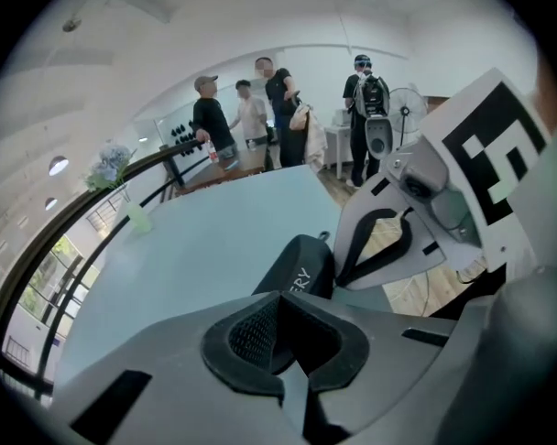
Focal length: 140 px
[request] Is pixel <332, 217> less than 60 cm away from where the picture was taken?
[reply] yes
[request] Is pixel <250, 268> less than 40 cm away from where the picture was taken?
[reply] yes
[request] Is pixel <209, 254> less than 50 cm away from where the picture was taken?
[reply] yes
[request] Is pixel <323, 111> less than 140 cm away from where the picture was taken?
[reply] no
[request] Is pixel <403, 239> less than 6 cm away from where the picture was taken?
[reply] no
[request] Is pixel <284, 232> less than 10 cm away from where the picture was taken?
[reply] no
